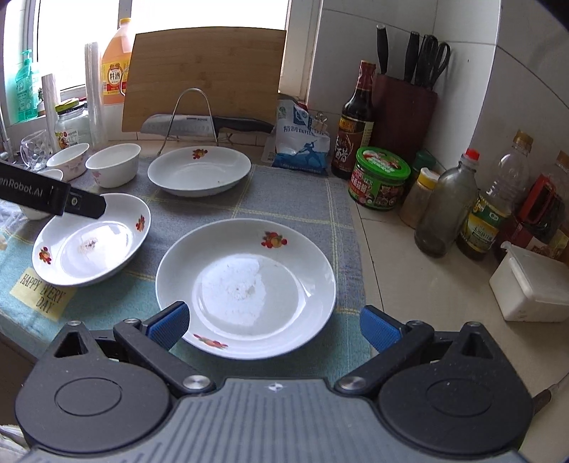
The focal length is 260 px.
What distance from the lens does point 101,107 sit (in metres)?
0.501

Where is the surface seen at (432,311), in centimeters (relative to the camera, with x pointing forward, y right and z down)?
(28.5, 19.8, 8.5)

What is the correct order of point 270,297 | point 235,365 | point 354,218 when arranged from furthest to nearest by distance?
point 354,218
point 270,297
point 235,365

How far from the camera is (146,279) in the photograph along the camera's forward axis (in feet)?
0.917

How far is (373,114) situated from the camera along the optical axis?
438 mm

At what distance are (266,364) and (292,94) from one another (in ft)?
2.089

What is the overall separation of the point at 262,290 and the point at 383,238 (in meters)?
0.216

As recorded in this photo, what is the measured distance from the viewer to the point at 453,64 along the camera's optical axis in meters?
0.324

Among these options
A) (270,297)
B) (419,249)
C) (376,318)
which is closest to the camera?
(376,318)

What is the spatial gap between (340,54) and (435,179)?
339mm

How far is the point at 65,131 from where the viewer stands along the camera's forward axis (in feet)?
1.556

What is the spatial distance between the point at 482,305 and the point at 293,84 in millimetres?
640

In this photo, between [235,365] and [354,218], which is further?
[354,218]

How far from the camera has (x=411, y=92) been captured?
1.274 ft

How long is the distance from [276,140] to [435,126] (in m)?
0.332

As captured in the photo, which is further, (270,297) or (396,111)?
(396,111)

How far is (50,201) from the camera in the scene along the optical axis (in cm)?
11.0

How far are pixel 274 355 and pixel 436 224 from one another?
0.305 m

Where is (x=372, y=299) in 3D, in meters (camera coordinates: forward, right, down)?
(0.295, 0.115, 0.065)

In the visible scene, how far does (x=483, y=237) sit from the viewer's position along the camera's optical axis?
1.120ft

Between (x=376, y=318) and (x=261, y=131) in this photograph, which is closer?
(x=376, y=318)

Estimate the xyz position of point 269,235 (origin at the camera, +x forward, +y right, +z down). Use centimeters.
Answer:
(32.6, -0.7, -1.1)

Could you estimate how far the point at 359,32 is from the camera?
0.413 m
